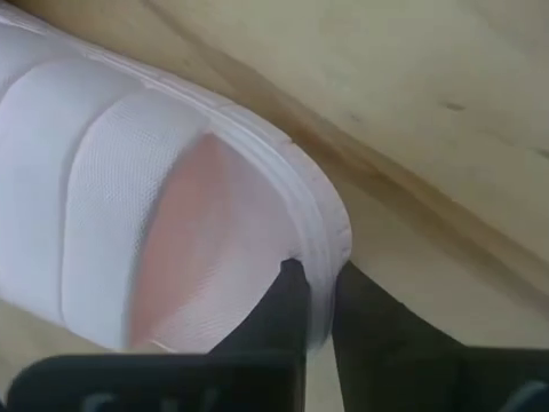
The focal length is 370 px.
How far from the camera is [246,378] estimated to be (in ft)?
0.117

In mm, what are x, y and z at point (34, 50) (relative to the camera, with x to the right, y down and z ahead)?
(-82, -53, 129)

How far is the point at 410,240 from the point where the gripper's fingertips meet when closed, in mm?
29

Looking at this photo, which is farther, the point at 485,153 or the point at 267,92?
the point at 267,92

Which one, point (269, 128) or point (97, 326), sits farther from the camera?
point (97, 326)

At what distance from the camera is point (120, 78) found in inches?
4.98

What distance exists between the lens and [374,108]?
0.107 m

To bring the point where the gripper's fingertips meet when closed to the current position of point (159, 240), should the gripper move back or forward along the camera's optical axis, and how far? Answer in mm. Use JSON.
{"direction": "forward", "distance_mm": 23}

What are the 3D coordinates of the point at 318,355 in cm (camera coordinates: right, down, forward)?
(1.7, 5.7, 14.2)

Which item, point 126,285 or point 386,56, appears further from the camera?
point 126,285

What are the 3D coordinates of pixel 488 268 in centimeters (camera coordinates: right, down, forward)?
(6.2, 1.8, 10.4)

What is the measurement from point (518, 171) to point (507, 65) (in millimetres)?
27

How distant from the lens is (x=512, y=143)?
0.094 meters

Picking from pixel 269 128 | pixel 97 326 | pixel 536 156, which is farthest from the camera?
pixel 97 326

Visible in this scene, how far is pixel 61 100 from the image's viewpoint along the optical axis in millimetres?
121

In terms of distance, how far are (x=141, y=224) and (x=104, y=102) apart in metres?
0.041

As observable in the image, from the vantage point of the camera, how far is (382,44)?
10.2cm

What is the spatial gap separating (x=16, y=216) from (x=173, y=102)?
69 mm

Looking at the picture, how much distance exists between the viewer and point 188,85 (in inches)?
5.01

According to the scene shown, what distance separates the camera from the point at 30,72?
0.407ft

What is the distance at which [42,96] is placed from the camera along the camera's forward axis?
12.2 centimetres

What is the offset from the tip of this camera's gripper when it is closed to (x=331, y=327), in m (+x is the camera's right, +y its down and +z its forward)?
(0.001, 0.013, -0.010)

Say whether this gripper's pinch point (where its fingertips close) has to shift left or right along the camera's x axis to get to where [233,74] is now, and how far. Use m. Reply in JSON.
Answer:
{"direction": "left", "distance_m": 0.027}

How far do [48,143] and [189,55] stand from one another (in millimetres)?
55

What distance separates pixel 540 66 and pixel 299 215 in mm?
71

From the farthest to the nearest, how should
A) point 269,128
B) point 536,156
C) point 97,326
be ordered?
1. point 97,326
2. point 269,128
3. point 536,156

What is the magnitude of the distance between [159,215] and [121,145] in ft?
0.083
